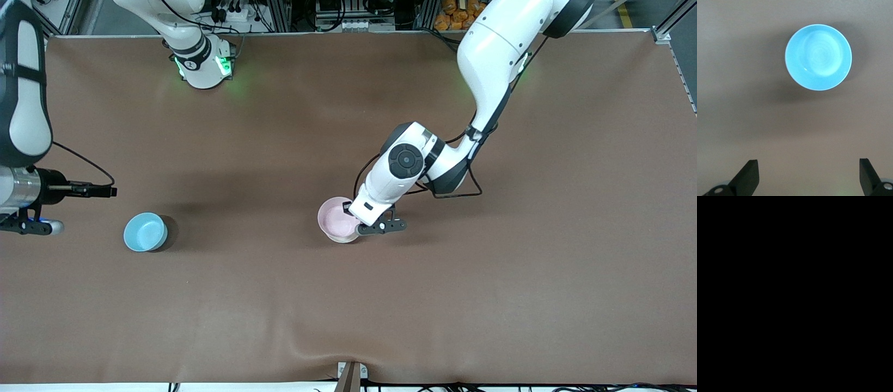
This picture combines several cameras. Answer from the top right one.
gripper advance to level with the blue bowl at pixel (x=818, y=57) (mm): 204
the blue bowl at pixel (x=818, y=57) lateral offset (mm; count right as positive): 9
